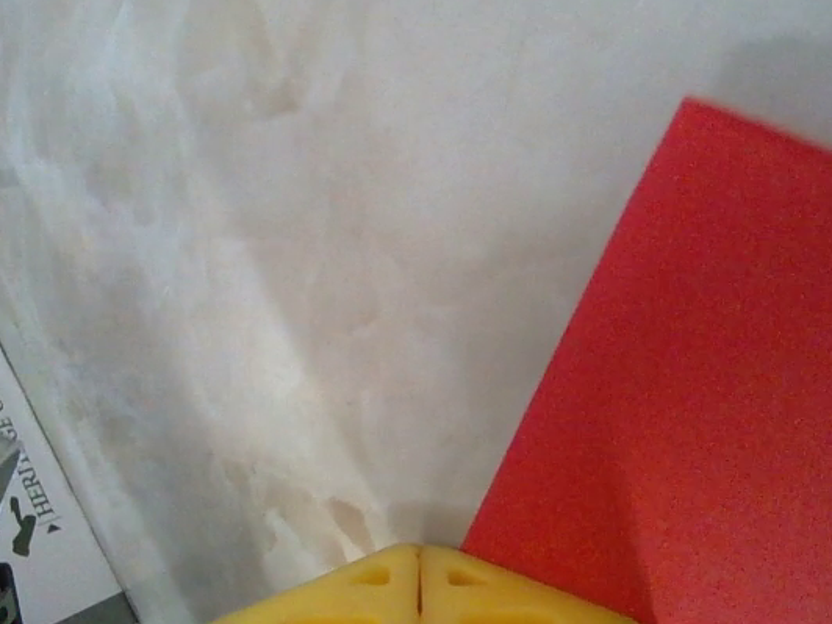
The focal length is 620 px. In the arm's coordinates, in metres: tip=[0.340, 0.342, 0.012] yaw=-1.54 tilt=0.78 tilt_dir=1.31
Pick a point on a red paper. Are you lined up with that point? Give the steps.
Red paper: pixel (709, 476)
Where the gripper would land if it went straight down: (429, 571)
Gap right in the image ≈ 0.038 m
Gap up in the image ≈ 0.029 m
Image right, in the arm's axes = (cos(yaw), sin(yaw)) = (cos(-1.54), sin(-1.54)) = (0.031, -1.000)
Image up, in the arm's axes = (-sin(yaw), cos(yaw)) = (1.000, 0.031)
Move = gap right * image right + gap up * image up = 0.038 * (0.031, -1.000) + 0.029 * (1.000, 0.031) = (0.030, -0.037) m
Goal = tip + move = (0.340, 0.342) + (0.030, -0.037) = (0.370, 0.305) m
Distance to move = sqrt(0.030^2 + (-0.037)^2) = 0.048 m
Lined up (within 0.02 m)? 0.048 >= 0.02, so no
